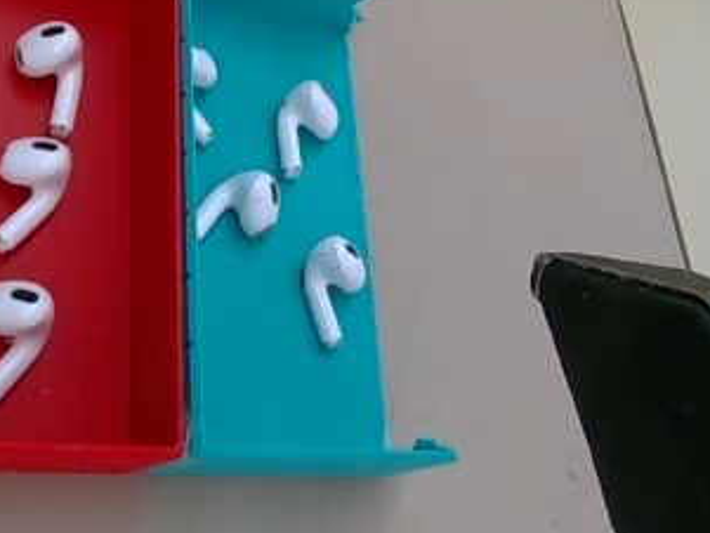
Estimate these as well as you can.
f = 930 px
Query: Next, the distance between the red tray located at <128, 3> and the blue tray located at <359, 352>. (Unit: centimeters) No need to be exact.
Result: 12 cm
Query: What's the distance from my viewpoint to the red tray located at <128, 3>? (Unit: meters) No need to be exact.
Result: 0.26 m
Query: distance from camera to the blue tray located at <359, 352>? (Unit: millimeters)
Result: 270 mm
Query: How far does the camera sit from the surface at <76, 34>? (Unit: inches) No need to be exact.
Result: 10 in
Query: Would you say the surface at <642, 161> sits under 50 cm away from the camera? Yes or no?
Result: Yes
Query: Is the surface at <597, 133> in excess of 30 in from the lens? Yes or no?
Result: No
